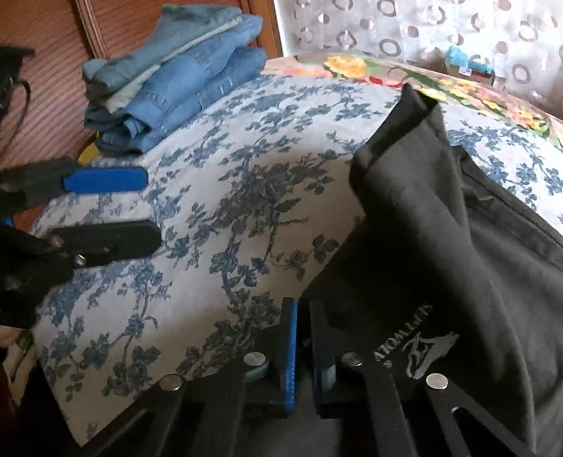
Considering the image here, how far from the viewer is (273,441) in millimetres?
78

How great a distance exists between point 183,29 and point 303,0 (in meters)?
1.958

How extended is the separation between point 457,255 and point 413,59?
77.64 inches

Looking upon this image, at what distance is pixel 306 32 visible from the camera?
68.74 inches

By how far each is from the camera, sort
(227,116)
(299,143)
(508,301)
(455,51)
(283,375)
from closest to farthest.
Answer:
(283,375)
(508,301)
(299,143)
(227,116)
(455,51)

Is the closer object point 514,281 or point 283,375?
point 283,375

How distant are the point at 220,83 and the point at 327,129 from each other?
0.165 meters

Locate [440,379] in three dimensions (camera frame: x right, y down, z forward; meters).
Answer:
(0.044, 0.042, 0.060)

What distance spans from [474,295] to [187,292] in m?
0.133

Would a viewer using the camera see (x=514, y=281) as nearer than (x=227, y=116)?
Yes

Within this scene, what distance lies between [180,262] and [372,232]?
0.339 ft

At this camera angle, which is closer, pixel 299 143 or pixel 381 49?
pixel 299 143

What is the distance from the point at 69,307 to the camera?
0.454 ft

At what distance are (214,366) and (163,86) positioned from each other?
0.261 metres

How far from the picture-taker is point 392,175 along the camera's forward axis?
11.4cm

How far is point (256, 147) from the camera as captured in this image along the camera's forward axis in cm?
21.4

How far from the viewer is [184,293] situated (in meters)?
0.135

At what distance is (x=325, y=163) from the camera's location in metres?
0.187

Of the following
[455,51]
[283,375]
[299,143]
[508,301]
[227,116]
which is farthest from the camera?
[455,51]

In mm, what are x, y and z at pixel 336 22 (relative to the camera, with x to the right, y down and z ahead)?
(358, -1469, 1565)

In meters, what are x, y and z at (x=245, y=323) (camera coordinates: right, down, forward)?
(-0.016, 0.042, 0.119)

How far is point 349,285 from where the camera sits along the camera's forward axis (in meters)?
0.119

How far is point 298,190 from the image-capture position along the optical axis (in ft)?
0.565
